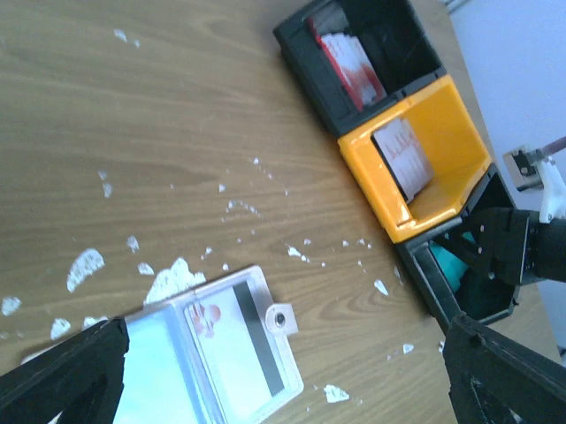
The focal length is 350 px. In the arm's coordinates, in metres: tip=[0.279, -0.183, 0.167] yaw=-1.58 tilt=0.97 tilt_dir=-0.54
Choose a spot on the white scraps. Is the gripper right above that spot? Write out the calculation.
White scraps: pixel (85, 265)
Spot straight below the gripper: (137, 341)
Error right in the picture ≈ -0.035 m
Error up in the picture ≈ 0.044 m
Picture right, in the arm's axes = (cos(yaw), sin(yaw)) = (cos(-1.58), sin(-1.58)) = (-0.009, -1.000)
Picture up, in the arm's axes = (-sin(yaw), cos(yaw)) = (1.000, -0.009)
Move = error right × picture right + error up × picture up = -0.035 × (-0.009, -1.000) + 0.044 × (1.000, -0.009) = (0.044, 0.035) m
Goal = tip + move = (0.279, -0.183) + (0.044, 0.035) = (0.323, -0.148) m
Distance to move = √(0.044² + 0.035²) = 0.056 m
Lined up (within 0.02 m)? 0.056 ≥ 0.02, so no
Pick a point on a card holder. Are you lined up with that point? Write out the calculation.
Card holder: pixel (220, 353)
Spot straight below the gripper: (137, 341)
Error right in the picture ≈ 0.056 m
Error up in the picture ≈ -0.008 m
Picture right, in the arm's axes = (cos(yaw), sin(yaw)) = (cos(-1.58), sin(-1.58)) = (-0.009, -1.000)
Picture up, in the arm's axes = (-sin(yaw), cos(yaw)) = (1.000, -0.009)
Move = error right × picture right + error up × picture up = 0.056 × (-0.009, -1.000) + (-0.008) × (1.000, -0.009) = (-0.009, -0.056) m
Goal = tip + move = (0.279, -0.183) + (-0.009, -0.056) = (0.270, -0.239) m
Distance to move = √((-0.009)² + (-0.056)²) = 0.057 m
Lined up (within 0.02 m)? 0.057 ≥ 0.02, so no
